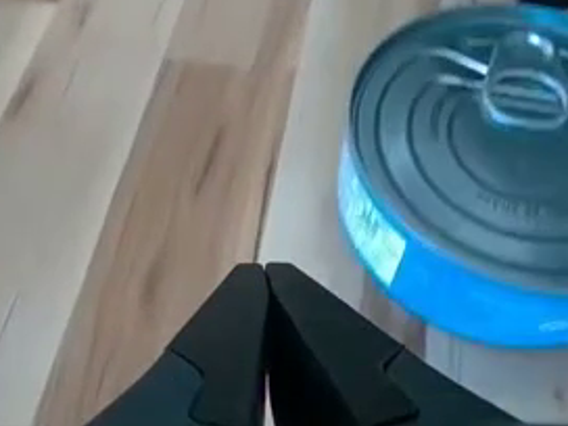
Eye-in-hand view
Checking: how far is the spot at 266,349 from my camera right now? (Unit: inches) 3.1 in
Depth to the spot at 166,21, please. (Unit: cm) 22.8 cm
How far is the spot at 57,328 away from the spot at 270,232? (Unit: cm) 6.2 cm
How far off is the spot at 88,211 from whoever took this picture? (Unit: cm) 18.7 cm
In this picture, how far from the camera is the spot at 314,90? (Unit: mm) 214 mm
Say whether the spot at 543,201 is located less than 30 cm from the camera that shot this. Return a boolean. True
